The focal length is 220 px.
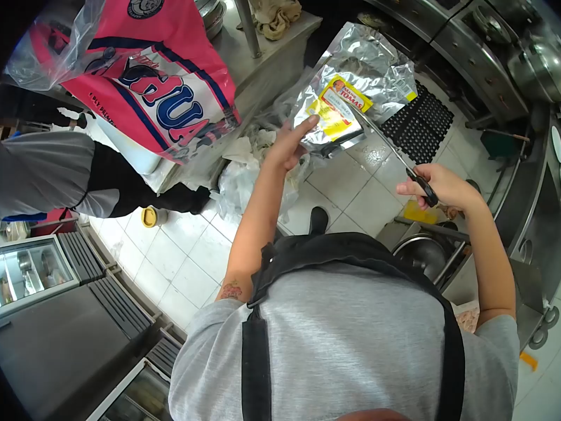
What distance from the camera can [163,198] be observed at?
938 millimetres

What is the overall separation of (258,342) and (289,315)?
0.140ft

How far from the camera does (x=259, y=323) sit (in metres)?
0.196

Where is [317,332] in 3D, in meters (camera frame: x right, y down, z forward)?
(0.033, 0.112, 0.173)

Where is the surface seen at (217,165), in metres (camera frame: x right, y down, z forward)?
(-0.257, -0.185, 0.847)

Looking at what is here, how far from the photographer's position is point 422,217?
1.124 meters

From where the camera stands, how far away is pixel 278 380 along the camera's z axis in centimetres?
14.1

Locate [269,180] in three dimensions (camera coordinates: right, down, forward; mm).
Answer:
(-21, -56, 406)

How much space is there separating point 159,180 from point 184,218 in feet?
3.154

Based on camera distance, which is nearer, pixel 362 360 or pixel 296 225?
pixel 362 360

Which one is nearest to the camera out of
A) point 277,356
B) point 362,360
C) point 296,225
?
point 362,360

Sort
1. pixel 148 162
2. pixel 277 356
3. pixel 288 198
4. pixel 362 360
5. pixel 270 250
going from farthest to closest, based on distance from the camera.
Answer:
pixel 288 198 → pixel 148 162 → pixel 270 250 → pixel 277 356 → pixel 362 360

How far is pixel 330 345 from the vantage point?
16.1cm

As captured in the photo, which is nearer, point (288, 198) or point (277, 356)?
point (277, 356)

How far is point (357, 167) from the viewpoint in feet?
4.197

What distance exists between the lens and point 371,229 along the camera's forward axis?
4.096ft

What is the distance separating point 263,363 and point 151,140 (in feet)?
1.056

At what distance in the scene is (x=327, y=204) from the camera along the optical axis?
51.07 inches

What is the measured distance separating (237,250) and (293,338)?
0.230m

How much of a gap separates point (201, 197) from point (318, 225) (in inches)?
29.59

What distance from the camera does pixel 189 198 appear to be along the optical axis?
1210 mm

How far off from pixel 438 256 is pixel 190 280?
153.9cm
